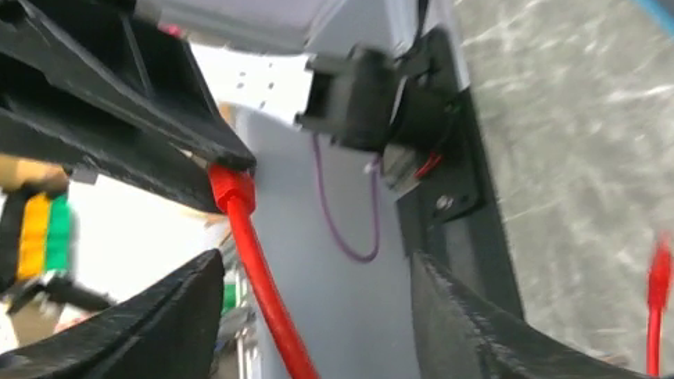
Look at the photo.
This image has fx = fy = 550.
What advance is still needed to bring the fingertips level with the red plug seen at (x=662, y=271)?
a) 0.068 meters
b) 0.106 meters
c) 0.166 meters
b) 0.106 meters
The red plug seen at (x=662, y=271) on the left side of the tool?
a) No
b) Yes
a) No
